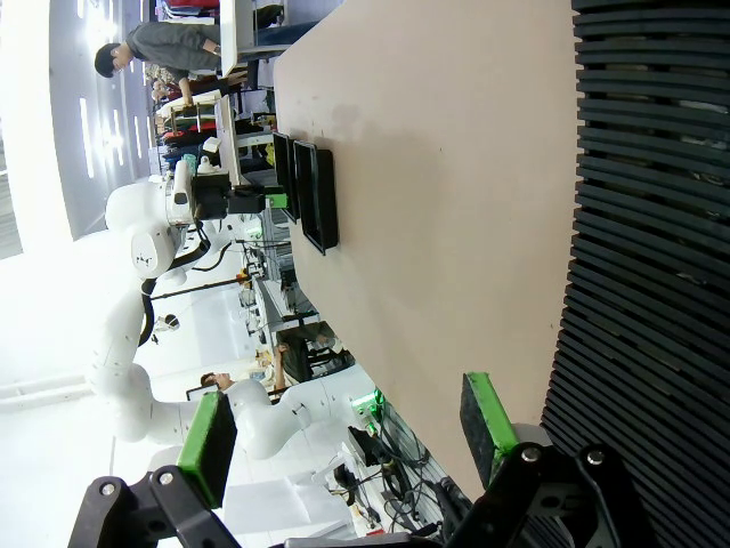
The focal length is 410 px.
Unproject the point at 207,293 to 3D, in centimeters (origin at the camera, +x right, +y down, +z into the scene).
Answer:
(-112.8, 8.5, 277.5)

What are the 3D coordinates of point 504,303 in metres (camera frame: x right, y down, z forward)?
(0.114, 0.017, 0.329)

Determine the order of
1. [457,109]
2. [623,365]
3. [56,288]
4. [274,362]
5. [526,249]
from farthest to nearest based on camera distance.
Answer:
[56,288] → [274,362] → [457,109] → [526,249] → [623,365]

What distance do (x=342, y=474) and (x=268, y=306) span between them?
5.387ft

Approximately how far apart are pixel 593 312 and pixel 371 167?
366mm

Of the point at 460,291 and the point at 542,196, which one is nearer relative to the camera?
the point at 542,196

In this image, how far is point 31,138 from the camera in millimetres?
2821

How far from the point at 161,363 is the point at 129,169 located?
185.71 inches

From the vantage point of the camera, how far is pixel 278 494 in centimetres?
120.4

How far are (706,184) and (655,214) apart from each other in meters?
0.034

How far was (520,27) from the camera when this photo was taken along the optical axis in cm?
23.5

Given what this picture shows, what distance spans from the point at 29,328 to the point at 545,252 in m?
4.847

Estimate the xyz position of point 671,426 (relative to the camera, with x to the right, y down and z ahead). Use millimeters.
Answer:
(165, 78, 171)

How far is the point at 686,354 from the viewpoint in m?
0.160

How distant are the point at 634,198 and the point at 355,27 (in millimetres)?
434

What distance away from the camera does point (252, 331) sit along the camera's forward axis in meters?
2.663

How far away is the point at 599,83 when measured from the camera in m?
0.175

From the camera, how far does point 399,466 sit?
40.93 inches

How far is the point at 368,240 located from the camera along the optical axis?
57.5 cm

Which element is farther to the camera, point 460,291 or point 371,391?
point 371,391

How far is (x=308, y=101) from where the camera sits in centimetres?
70.1

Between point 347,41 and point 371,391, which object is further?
point 371,391

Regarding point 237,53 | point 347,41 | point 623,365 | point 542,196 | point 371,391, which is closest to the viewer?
point 623,365
